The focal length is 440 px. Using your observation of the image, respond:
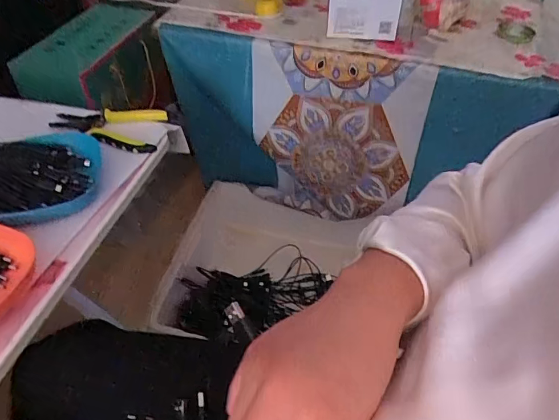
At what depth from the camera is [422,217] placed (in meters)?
0.35

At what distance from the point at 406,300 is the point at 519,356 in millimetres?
75

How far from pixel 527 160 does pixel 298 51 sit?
20.31 inches

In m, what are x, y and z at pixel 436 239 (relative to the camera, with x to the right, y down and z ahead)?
(0.115, 0.022, 0.322)

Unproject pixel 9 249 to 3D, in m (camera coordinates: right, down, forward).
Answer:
(-0.268, 0.039, 0.438)

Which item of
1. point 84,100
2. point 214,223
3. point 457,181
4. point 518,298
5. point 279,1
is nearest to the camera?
point 518,298

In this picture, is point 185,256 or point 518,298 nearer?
point 518,298

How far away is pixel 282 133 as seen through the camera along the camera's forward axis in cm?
84.8

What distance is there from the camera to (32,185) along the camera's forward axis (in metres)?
0.49

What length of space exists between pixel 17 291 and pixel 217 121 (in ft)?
1.97

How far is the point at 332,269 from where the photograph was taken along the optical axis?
1186 millimetres

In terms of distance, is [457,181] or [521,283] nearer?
[521,283]

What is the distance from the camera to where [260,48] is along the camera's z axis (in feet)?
2.46

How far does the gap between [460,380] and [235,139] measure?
801 mm

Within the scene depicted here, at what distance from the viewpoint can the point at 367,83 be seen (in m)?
0.75

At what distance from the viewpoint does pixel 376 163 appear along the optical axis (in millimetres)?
859

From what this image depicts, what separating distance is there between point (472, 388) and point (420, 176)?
69.2 cm

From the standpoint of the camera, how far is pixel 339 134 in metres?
0.84

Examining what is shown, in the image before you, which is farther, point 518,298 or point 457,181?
point 457,181

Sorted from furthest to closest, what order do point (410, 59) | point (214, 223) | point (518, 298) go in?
point (214, 223)
point (410, 59)
point (518, 298)

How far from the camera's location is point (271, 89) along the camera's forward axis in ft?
2.66

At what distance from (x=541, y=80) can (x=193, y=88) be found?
62.0 cm

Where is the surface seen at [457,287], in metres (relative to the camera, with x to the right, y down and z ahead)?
(0.109, 0.047, 0.270)
